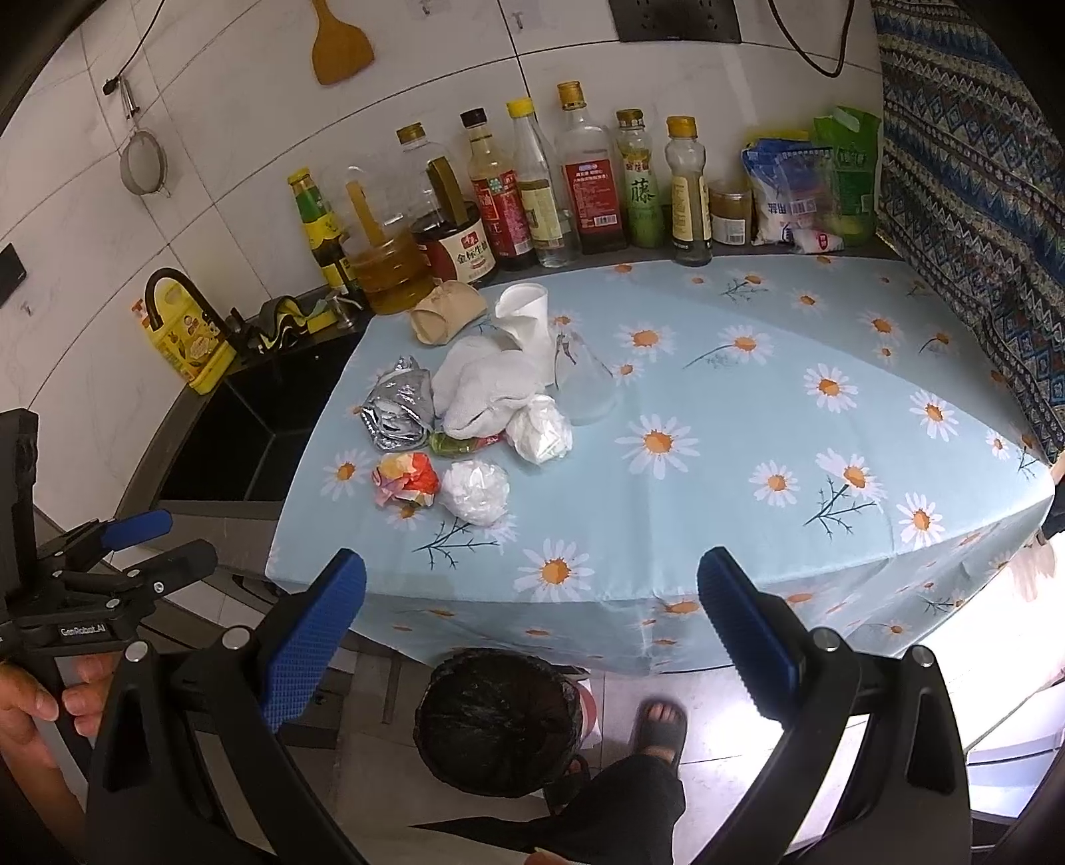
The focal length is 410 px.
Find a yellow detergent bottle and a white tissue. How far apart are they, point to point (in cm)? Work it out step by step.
Yellow detergent bottle: pixel (186, 331), depth ~ 57.6 cm
White tissue: pixel (474, 488), depth ~ 27.8 cm
Offset across the image ~ 68.6 cm
Depth offset = 57.6 - 27.8 = 29.8 cm
Distance = sqrt(offset across the image**2 + depth offset**2) = sqrt(68.6**2 + 29.8**2) = 74.8 cm
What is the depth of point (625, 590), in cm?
25.5
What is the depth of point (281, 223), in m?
0.554
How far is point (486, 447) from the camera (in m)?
0.363
